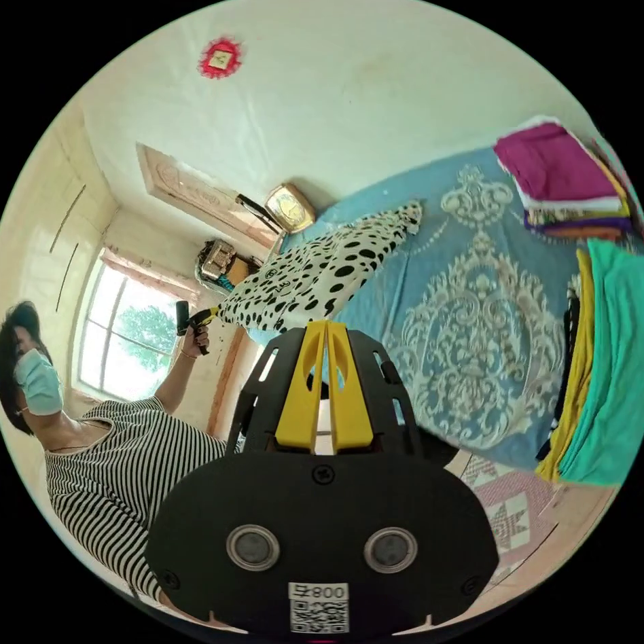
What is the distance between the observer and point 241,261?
8.760 feet

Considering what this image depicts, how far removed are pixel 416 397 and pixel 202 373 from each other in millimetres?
3808

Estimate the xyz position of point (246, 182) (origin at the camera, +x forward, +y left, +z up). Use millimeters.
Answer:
(1142, 564, 1050)

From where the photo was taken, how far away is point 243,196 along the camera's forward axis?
4.362 feet

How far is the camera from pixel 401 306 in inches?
19.27

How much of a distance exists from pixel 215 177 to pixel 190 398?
3620mm

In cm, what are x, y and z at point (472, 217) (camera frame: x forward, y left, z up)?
(39.0, -42.7, 30.3)

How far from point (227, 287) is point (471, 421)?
302.7 centimetres

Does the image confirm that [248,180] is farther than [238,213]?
No

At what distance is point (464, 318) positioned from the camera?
1.130 ft

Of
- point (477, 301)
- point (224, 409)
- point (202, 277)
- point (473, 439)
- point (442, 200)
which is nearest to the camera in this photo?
point (473, 439)

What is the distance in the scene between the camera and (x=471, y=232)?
0.385 metres

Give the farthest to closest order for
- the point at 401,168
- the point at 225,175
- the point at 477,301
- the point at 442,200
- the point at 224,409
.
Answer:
the point at 224,409 → the point at 225,175 → the point at 401,168 → the point at 442,200 → the point at 477,301

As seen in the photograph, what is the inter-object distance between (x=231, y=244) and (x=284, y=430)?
9.668 feet

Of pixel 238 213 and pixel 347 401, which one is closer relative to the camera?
pixel 347 401

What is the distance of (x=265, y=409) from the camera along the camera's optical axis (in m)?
0.066

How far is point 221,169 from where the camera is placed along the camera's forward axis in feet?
3.392

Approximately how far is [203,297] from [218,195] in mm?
1977

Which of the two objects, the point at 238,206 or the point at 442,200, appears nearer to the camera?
the point at 442,200

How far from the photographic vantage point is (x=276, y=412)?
0.066 meters

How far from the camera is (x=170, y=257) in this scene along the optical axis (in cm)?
255.1

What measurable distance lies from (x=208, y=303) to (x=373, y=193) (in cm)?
315.5

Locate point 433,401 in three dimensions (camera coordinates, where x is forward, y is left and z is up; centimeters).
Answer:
(32.5, -22.7, -15.9)
